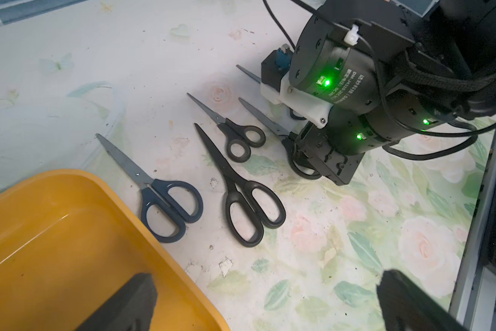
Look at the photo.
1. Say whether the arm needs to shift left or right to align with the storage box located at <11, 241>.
Left
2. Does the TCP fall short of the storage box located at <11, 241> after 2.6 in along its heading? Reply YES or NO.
YES
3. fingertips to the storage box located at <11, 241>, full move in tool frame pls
Left: 9.3 in, down: 4.0 in, forward: 4.0 in
